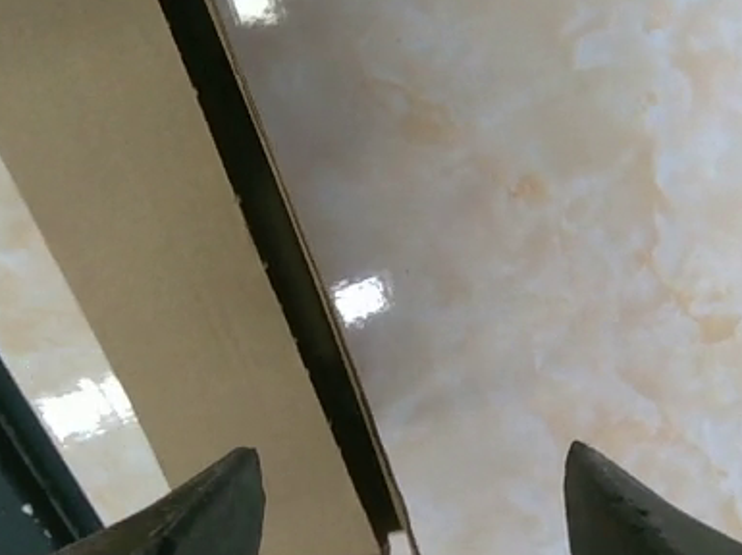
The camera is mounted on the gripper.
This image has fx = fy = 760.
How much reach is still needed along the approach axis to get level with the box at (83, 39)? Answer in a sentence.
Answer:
To be level with the box, the gripper must still advance 77 mm.
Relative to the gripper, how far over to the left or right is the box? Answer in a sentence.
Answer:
The lateral shift required before the jaws line up with the box is 72 mm left.
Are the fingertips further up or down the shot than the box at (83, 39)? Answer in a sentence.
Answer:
In the shot, the fingertips appear further down.
